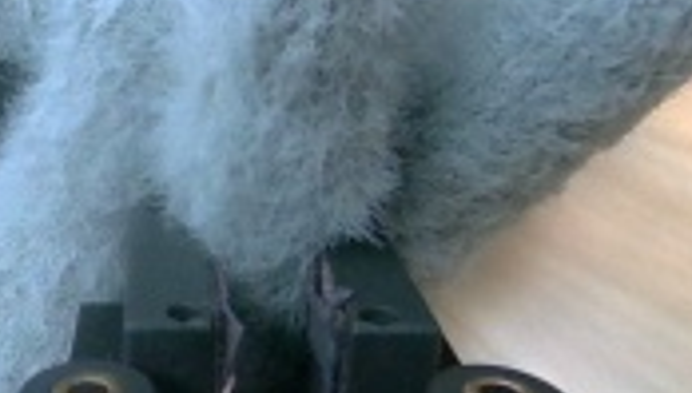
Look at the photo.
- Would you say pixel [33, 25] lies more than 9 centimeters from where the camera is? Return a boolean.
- true
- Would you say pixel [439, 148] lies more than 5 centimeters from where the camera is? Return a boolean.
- true
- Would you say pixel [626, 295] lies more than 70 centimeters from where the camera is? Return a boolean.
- false
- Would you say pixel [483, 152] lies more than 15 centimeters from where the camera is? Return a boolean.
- false
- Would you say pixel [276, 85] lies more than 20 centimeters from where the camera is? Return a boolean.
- false
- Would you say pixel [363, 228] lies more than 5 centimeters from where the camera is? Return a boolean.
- true
